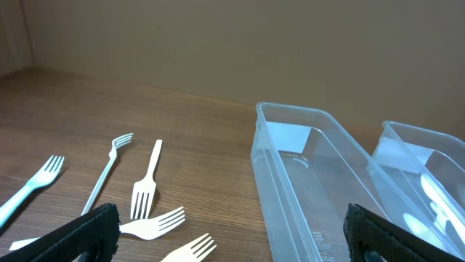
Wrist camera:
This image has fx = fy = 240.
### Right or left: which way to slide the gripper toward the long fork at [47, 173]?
Left.

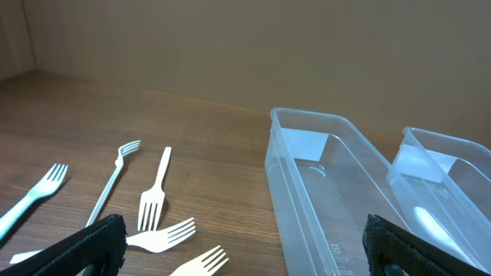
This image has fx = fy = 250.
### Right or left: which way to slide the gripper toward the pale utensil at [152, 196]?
Left.

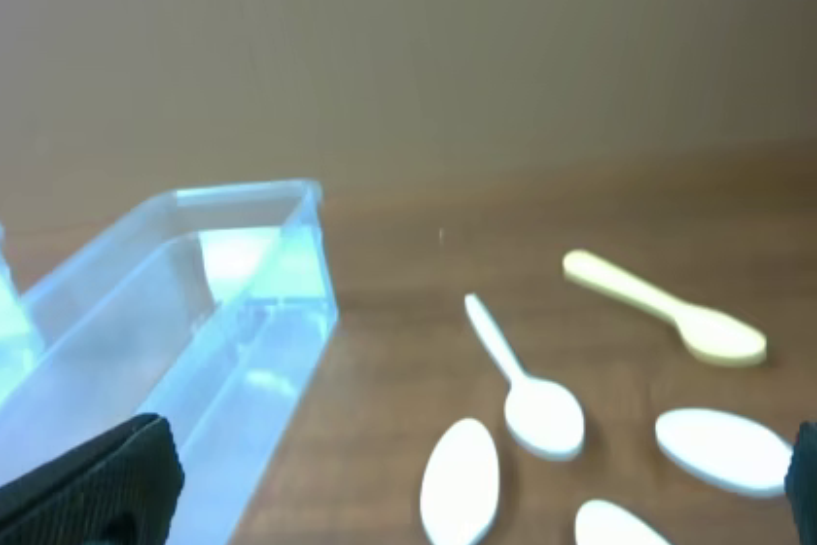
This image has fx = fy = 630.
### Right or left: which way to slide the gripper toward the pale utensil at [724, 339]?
Right.

